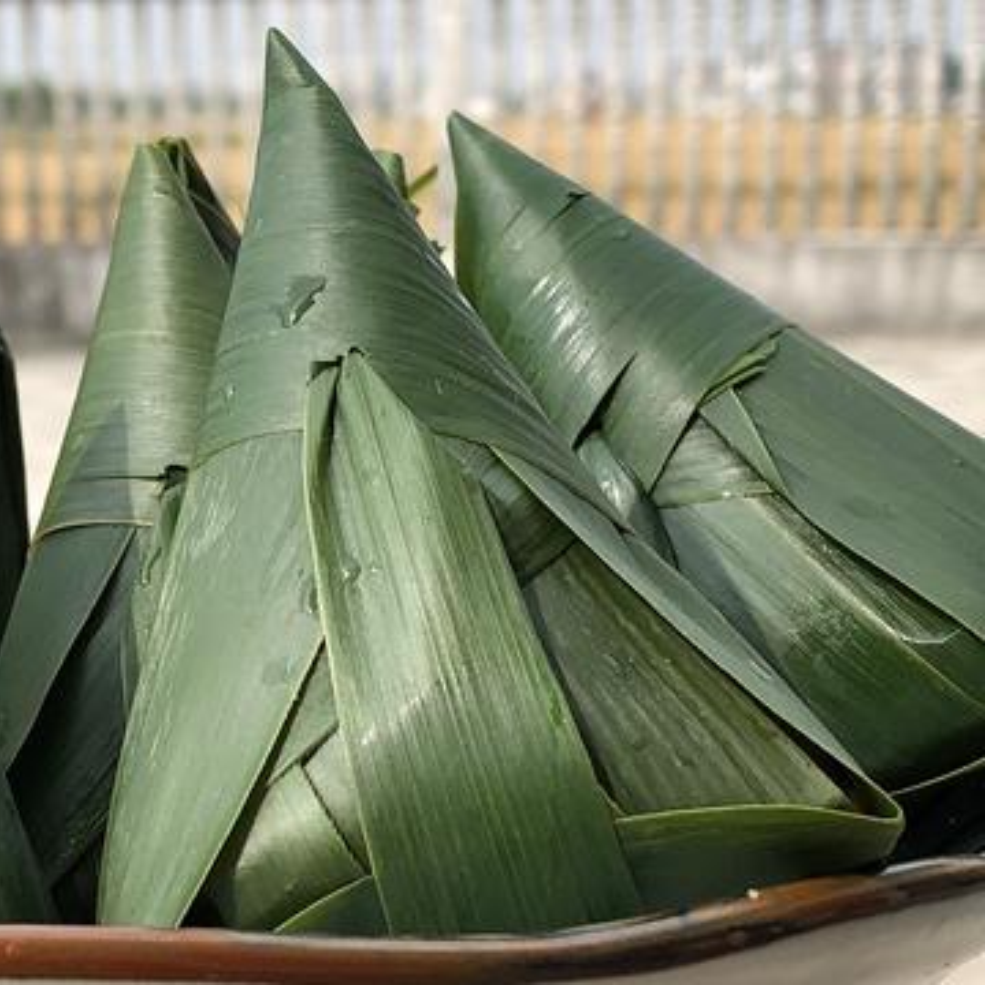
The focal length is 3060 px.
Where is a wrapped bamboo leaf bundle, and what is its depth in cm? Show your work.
Pixel: (428, 627)
Edge pixels: (272, 36), (600, 915)
Size in pixels = √((600 − 272)² + (915 − 36)²) = 938 px
Physical size ≈ 10.5 cm
Distance = focal length × physical size / size in pixels = 3060 × 10.5 / 938 = 34.3 cm
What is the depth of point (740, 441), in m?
0.391
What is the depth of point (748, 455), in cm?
39.0
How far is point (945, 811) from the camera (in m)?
0.378
